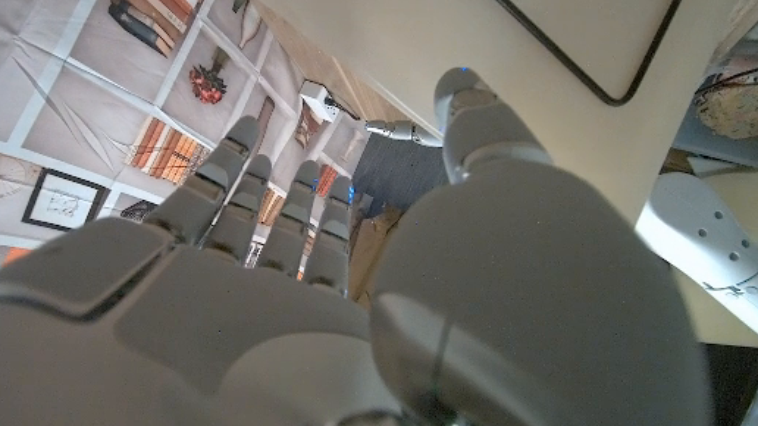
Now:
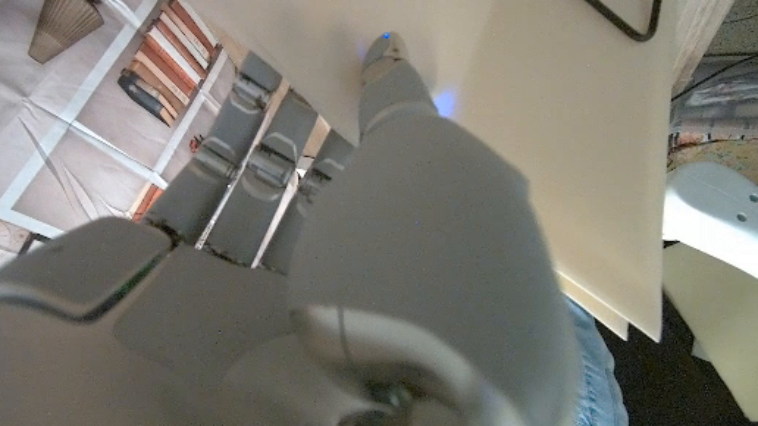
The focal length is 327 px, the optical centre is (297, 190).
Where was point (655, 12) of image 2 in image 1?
[641, 69]
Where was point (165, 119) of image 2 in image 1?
[162, 50]
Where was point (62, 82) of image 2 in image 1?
[50, 16]
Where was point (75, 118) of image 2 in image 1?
[69, 54]
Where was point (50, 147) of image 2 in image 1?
[49, 86]
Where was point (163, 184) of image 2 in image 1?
[166, 118]
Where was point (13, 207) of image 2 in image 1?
[23, 145]
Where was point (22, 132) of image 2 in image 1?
[19, 72]
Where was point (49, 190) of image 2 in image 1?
[53, 127]
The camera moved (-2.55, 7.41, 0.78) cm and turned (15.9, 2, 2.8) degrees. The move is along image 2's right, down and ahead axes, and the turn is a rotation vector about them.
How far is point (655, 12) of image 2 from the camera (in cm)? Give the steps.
In image 1: (641, 69)
Lens distortion: small, but non-square pixels can throw off triangulation
Estimated depth ≈ 18.1 cm
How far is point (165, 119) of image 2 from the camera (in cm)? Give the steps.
In image 1: (162, 50)
Lens distortion: small, but non-square pixels can throw off triangulation
Estimated depth ≈ 64.1 cm
